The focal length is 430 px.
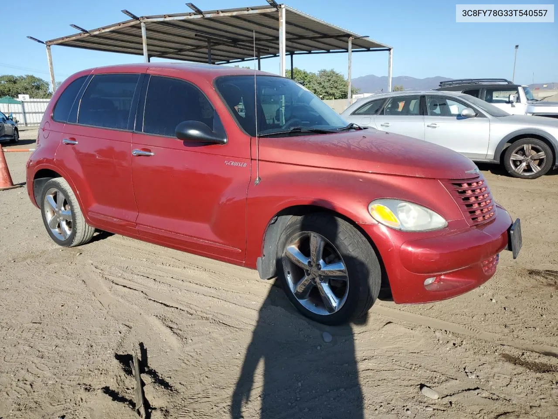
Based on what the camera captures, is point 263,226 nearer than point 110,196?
Yes

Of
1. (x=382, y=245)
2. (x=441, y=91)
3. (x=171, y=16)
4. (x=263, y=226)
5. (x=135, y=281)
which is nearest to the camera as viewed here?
(x=382, y=245)

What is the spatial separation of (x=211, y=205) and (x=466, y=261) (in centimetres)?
189

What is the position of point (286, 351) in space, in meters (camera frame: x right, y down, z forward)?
(0.05, 0.92, 2.77)

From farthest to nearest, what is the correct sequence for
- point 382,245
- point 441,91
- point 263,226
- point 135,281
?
point 441,91 > point 135,281 > point 263,226 > point 382,245

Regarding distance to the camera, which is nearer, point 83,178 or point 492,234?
point 492,234

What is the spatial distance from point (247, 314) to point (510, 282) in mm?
2309

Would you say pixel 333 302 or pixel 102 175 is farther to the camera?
pixel 102 175

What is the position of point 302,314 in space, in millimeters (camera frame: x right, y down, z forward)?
(175, 771, 3152)

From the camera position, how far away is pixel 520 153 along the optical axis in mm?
8109

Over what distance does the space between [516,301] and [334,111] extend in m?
2.39

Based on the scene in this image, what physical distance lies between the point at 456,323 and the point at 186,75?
291 centimetres

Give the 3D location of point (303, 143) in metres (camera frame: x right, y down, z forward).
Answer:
(0.18, -0.49, 3.18)

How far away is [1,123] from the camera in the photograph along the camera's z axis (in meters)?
17.3

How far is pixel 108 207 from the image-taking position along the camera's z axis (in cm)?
418

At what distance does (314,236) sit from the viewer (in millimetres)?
2959

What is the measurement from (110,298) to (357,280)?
209 cm

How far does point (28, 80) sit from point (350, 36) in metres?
62.6

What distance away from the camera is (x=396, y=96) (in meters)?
8.90

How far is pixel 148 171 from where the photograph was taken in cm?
371

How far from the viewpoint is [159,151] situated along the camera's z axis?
3.64 m

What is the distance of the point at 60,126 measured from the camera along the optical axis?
4500 mm

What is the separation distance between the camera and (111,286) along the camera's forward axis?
3.80 m
